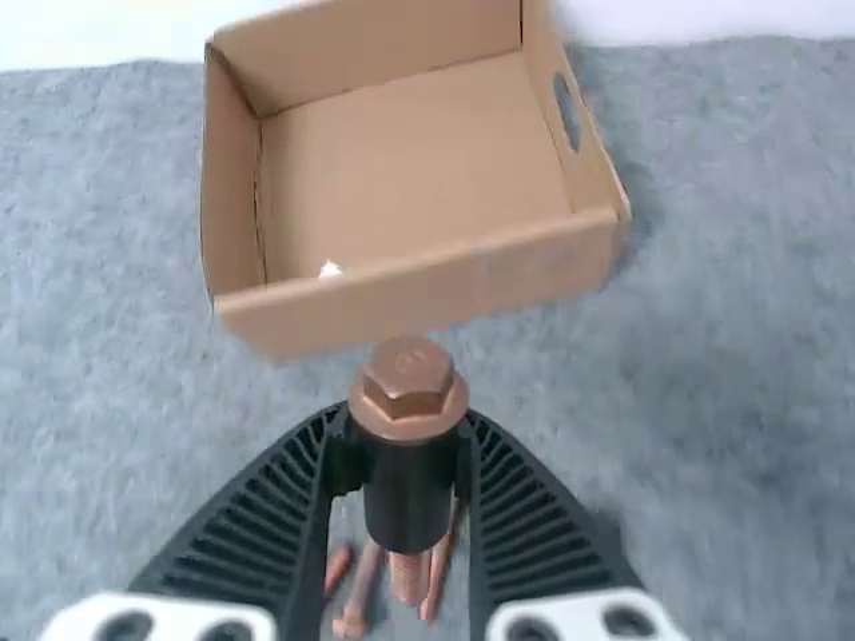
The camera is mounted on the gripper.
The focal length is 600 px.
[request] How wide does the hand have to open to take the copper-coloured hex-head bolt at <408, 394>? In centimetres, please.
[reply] Roughly 2.0 cm.
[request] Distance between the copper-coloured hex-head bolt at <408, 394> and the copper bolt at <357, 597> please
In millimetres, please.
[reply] Roughly 192 mm.
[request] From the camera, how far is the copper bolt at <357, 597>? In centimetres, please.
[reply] Roughly 26.4 cm.
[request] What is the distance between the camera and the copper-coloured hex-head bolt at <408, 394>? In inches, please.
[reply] Roughly 4.3 in.
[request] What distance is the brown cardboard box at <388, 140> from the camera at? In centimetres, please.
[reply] Roughly 38.3 cm.
